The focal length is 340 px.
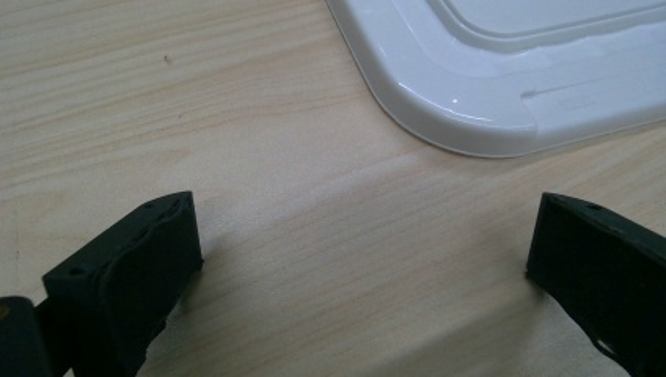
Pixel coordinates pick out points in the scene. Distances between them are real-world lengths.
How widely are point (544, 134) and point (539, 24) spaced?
4.9 centimetres

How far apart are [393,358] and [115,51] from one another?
0.15 meters

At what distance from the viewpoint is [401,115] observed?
0.374 ft

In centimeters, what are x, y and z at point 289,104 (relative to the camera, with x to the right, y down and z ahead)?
(-1.6, -3.0, 12.3)

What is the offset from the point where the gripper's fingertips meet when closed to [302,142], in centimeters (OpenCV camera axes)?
(-2.0, -2.3, 0.2)

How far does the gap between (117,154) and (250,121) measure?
0.05m

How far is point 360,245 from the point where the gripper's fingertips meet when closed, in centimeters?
1.7

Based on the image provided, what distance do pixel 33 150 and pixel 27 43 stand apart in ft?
0.18

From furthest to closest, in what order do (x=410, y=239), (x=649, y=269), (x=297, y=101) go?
(x=297, y=101) → (x=410, y=239) → (x=649, y=269)

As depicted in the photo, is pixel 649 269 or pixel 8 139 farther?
pixel 8 139

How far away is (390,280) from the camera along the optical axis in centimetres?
9.5

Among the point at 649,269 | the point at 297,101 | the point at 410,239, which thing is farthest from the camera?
the point at 297,101

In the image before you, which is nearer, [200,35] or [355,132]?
[355,132]

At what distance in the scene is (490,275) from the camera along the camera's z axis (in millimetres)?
96

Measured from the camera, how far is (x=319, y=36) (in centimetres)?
13.8

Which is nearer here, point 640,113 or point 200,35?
point 640,113

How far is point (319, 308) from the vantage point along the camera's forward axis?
0.09 m

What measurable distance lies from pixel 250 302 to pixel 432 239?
5.5 centimetres

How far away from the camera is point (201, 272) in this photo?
0.10 metres

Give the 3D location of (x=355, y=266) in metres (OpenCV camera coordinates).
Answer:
(0.006, 0.022, 0.097)

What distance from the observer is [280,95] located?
0.12 meters

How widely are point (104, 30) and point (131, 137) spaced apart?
59 millimetres

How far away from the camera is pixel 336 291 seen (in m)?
0.09

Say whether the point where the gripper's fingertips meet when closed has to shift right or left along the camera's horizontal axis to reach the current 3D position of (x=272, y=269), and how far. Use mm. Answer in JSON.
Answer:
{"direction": "left", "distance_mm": 27}

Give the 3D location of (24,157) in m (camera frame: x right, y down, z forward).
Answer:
(-0.103, -0.010, 0.113)

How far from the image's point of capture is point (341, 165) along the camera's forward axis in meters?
0.11

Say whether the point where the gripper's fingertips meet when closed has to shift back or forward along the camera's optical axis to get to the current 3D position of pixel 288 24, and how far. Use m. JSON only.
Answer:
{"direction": "forward", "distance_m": 0.028}
